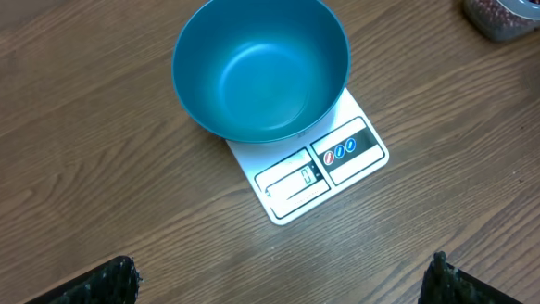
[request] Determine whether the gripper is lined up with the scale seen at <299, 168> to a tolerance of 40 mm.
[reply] no
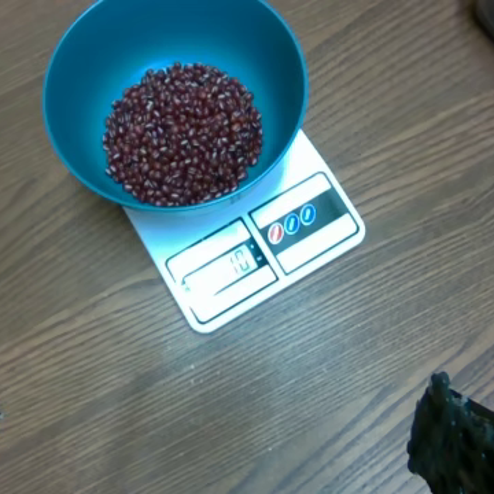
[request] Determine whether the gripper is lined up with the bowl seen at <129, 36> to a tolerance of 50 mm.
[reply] no
